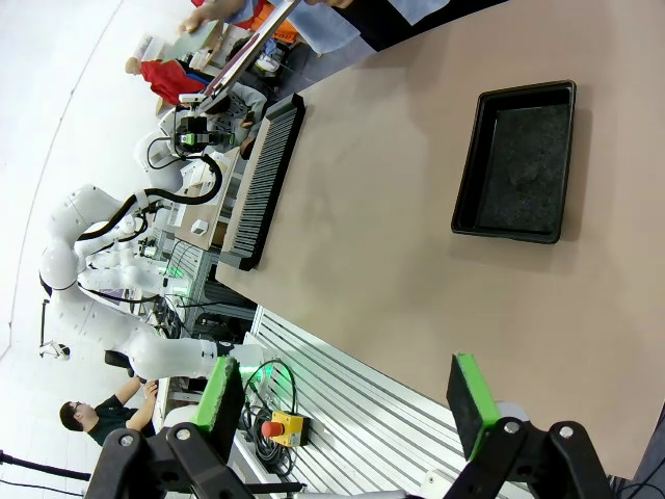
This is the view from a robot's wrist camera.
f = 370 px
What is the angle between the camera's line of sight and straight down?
Roughly 57 degrees
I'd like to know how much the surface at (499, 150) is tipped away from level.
Roughly 1 degree
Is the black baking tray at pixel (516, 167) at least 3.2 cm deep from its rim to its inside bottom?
No
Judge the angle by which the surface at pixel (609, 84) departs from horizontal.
Roughly 0 degrees
